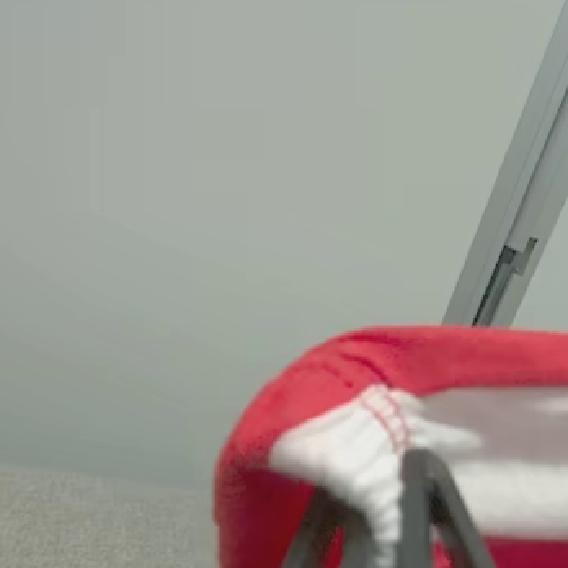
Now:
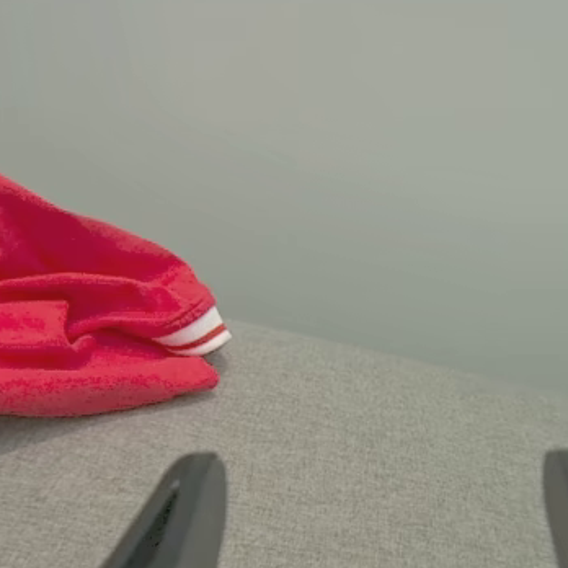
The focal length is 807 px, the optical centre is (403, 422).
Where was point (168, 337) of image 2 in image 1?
out of view
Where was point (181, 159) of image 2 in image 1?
out of view
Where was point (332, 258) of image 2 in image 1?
[26, 349]
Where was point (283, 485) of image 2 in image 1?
out of view
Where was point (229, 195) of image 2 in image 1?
out of view
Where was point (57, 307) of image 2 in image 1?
out of view
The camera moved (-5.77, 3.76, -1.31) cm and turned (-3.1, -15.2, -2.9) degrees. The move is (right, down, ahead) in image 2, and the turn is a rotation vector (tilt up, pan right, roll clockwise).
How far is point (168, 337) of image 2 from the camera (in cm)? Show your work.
In image 1: out of view, so can't triangulate
Estimated depth ~ 33.8 cm
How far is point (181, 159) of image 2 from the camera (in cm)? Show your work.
In image 1: out of view, so can't triangulate
Estimated depth ~ 66.8 cm
